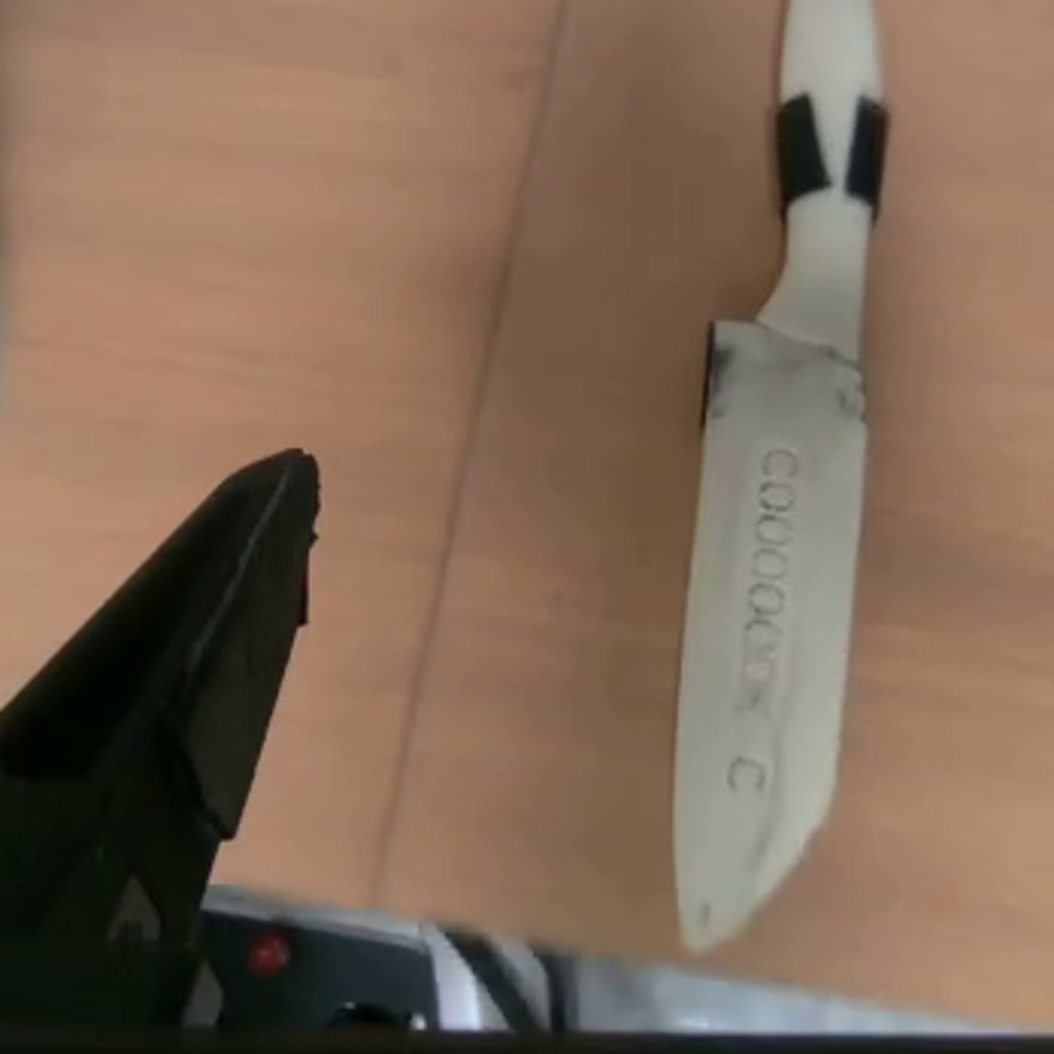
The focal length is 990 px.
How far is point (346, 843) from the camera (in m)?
0.262
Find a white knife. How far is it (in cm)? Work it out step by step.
Position in the image: (767, 646)
Edge pixels: (704, 451), (864, 465)
Size in pixels = sqrt((864 - 704)**2 + (465 - 451)**2) = 161 px
Physical size ~ 4.4 cm
Distance from the camera = focal length * physical size / size in pixels = 990 * 4.4 / 161 = 27.1 cm
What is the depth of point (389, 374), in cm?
29.7
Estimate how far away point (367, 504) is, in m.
0.286
